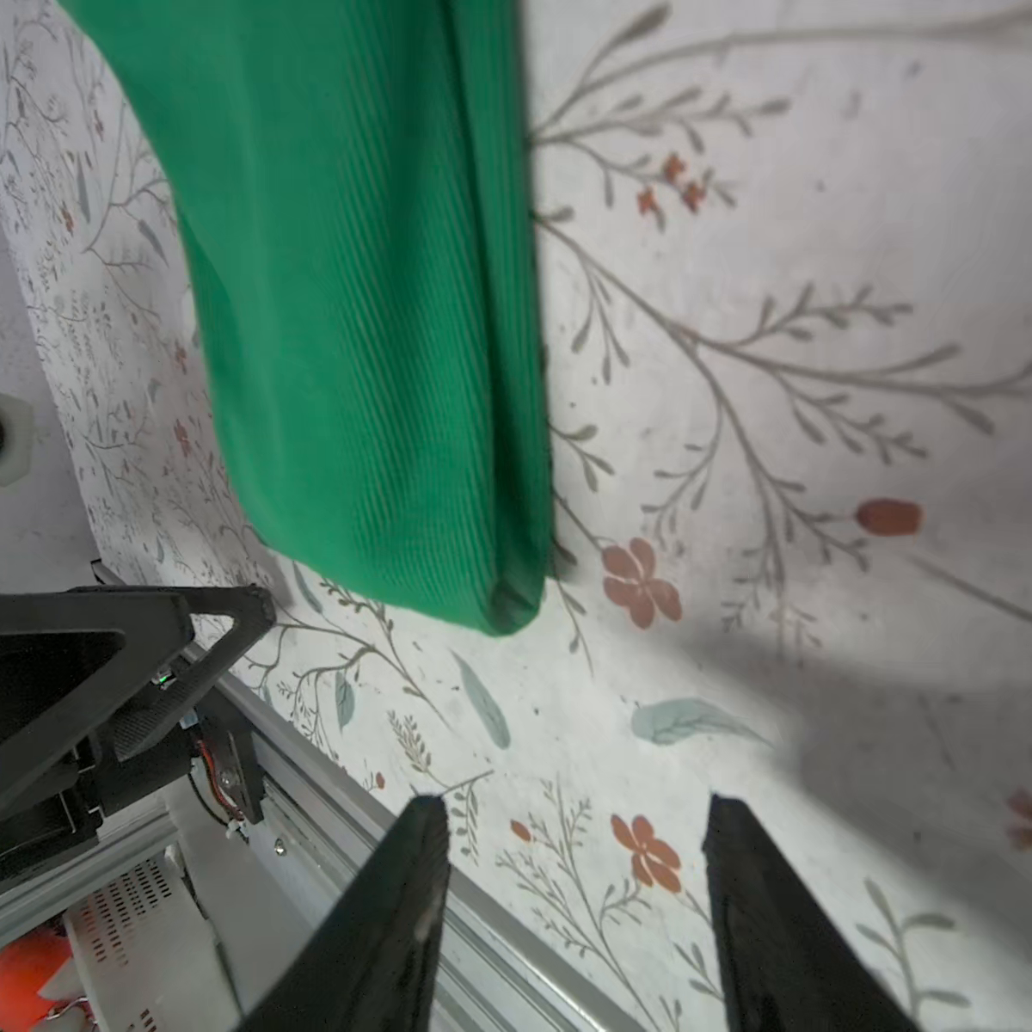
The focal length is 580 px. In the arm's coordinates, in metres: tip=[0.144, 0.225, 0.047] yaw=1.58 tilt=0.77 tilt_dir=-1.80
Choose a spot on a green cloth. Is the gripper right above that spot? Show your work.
Green cloth: pixel (334, 123)
Going straight down, the gripper lands at: (683, 728)
Gap right in the image ≈ -0.059 m
Gap up in the image ≈ 0.107 m
Image right, in the arm's axes = (cos(yaw), sin(yaw)) = (cos(1.58), sin(1.58)) = (-0.009, 1.000)
Image up, in the arm's axes = (-sin(yaw), cos(yaw)) = (-1.000, -0.009)
Move = gap right × image right + gap up × image up = -0.059 × (-0.009, 1.000) + 0.107 × (-1.000, -0.009) = (-0.106, -0.060) m
Goal = tip + move = (0.144, 0.225) + (-0.106, -0.060) = (0.038, 0.165) m
Distance to move = √((-0.106)² + (-0.060)²) = 0.122 m
Lined up (within 0.02 m)? 0.122 ≥ 0.02, so no
